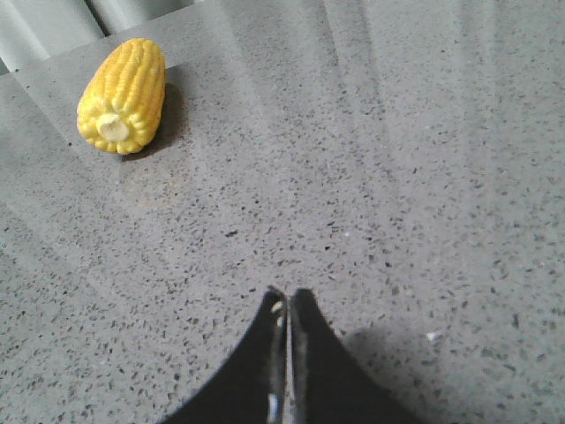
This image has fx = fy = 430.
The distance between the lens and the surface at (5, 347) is 197 millimeters.
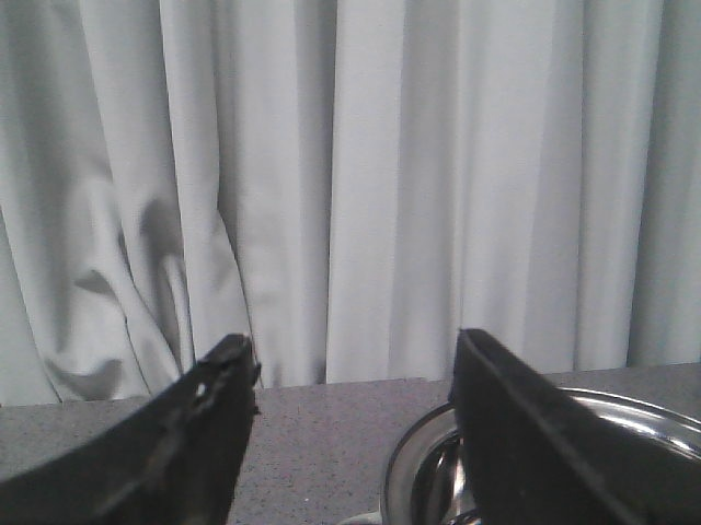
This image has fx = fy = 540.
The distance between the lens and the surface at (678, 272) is 720 millimeters.
